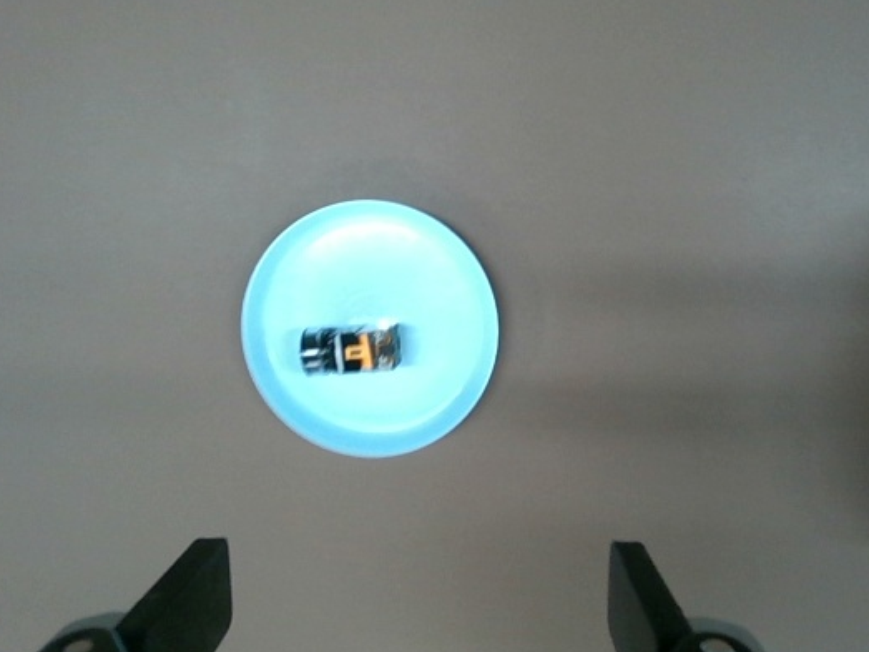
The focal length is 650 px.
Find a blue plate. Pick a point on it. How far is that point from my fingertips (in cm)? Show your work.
Where the fingertips would meet: at (420, 576), depth ~ 16.4 cm
Blue plate: at (361, 263), depth ~ 46.9 cm
Ahead = object depth - fingertip depth = 46.9 - 16.4 = 30.5 cm
Right of the fingertips ~ -6.2 cm
Down from the fingertips ~ -11.3 cm
Distance = sqrt(ahead**2 + right**2 + down**2) = sqrt(30.5**2 + (-6.2)**2 + (-11.3)**2) = 33.1 cm
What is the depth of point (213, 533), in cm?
51.2
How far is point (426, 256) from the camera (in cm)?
46.5
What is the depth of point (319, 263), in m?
0.470
